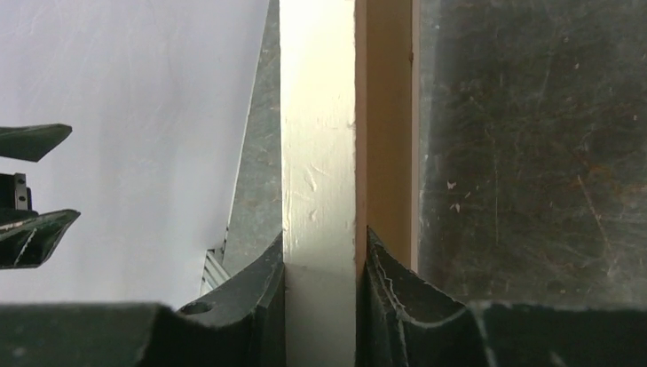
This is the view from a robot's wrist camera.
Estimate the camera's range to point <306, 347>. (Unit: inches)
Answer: approx. 3.6 inches
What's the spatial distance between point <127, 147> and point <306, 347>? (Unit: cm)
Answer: approx. 76.5 centimetres
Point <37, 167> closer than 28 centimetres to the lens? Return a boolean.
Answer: false
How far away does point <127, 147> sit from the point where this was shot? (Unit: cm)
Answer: approx. 75.1 centimetres
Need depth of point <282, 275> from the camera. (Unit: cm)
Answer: approx. 10.0 centimetres
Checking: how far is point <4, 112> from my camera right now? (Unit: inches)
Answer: approx. 24.7 inches
